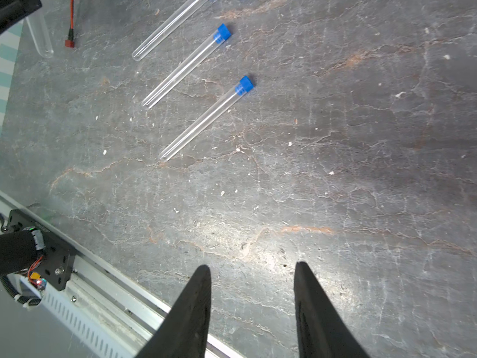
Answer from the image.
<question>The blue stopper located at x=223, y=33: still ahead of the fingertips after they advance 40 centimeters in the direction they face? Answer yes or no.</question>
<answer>no</answer>
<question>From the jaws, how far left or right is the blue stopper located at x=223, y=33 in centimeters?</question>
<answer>3.6 left</answer>
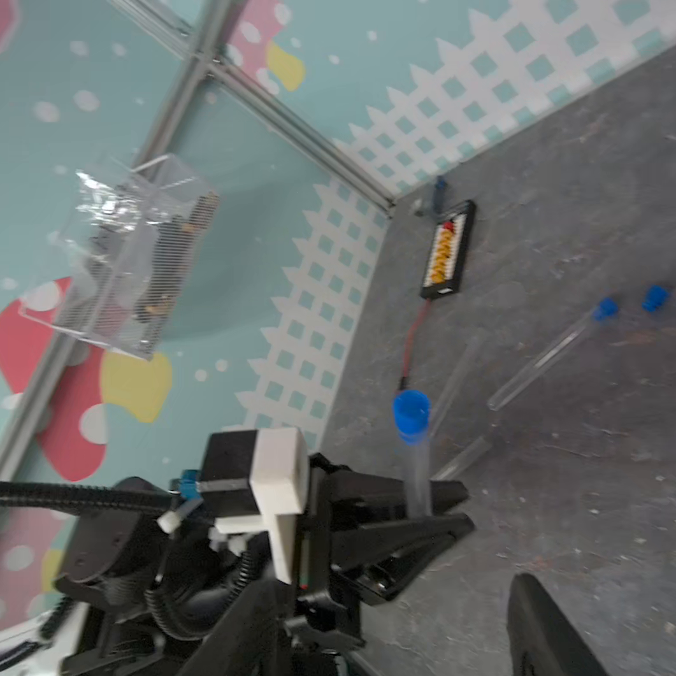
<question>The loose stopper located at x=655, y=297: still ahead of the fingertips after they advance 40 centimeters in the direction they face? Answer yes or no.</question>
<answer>no</answer>
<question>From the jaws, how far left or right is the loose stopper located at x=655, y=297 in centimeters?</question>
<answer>23.7 right</answer>
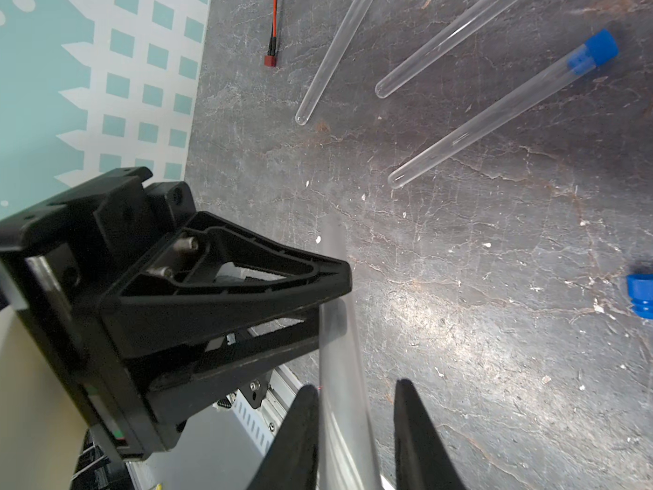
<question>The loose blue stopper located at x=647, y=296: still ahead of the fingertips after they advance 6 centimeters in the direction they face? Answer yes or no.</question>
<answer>yes</answer>
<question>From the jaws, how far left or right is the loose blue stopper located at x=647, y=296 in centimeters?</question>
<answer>15.4 right</answer>
